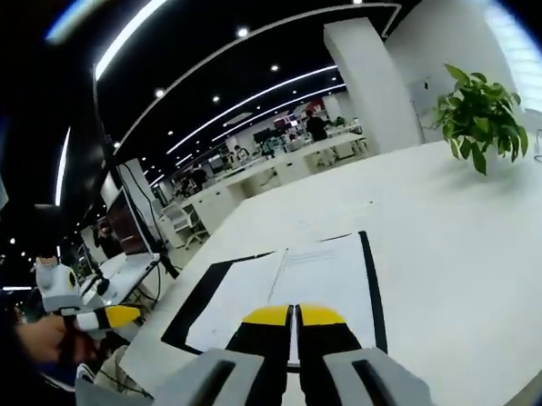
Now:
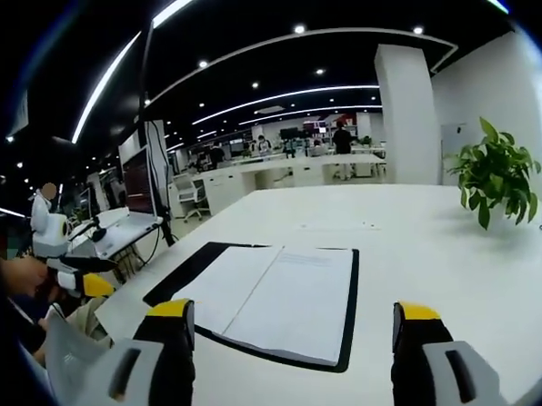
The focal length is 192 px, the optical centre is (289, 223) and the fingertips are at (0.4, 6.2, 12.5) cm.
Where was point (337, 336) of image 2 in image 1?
[369, 327]
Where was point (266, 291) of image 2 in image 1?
[283, 299]
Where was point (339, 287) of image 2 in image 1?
[356, 273]
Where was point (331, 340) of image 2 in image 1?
[364, 332]
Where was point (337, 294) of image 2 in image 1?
[357, 281]
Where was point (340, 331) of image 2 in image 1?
[370, 320]
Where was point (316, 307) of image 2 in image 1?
[338, 302]
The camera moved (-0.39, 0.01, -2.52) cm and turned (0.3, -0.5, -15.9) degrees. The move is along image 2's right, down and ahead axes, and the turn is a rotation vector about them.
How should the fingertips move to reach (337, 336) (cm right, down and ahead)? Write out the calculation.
Same point in image 1: (369, 327)
Lens distortion: too large to triangulate
Estimated depth ~ 24.1 cm
Right of the camera ~ 7.1 cm
Down from the camera ~ 16.7 cm
From the fingertips = (right, down, depth) - fingertips = (7.1, 16.7, 24.1) - (0.4, 6.2, 12.5) = (6.7, 10.5, 11.6) cm
Between the fingers? no
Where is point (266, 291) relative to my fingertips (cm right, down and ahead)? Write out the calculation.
Same point in image 1: (283, 299)
Lens distortion: small
Corrected for the turn = (283, 299) rotated by (-0.3, 0.5, 15.9) degrees = (264, 296)
Parallax in y = 296 - 291 = 5 px, too small to triangulate
Estimated depth ~ 36.2 cm
Right of the camera ~ -4.5 cm
Down from the camera ~ 13.5 cm
From the fingertips = (right, down, depth) - fingertips = (-4.5, 13.5, 36.2) - (0.4, 6.2, 12.5) = (-4.9, 7.3, 23.7) cm
Between the fingers? no
